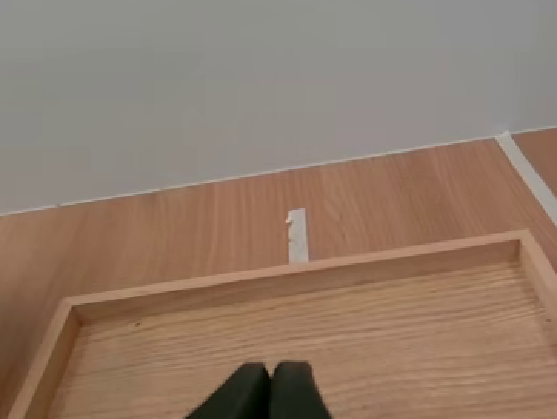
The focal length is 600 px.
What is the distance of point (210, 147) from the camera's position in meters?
0.457

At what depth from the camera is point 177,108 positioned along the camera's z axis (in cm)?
43.9

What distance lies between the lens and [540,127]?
0.449m

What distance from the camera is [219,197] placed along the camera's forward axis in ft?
1.475

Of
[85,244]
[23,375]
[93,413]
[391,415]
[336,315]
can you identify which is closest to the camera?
[391,415]

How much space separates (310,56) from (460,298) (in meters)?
0.204

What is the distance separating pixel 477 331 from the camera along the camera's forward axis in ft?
0.919

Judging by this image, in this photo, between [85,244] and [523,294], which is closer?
[523,294]

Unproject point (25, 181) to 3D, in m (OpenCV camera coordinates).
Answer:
(-0.190, -0.021, 0.472)

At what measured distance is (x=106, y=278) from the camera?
392 mm

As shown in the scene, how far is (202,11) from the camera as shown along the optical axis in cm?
39.9

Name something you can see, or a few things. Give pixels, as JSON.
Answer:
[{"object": "empty wooden tray", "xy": [320, 392]}]

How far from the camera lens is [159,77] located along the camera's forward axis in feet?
1.396

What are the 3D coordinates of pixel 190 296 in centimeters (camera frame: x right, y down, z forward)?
(-4.7, 4.8, 33.0)

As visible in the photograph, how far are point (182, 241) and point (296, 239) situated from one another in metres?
0.079

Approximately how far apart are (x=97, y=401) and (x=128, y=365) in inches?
0.91

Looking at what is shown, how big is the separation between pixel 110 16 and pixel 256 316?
0.725 feet

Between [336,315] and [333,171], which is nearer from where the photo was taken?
[336,315]
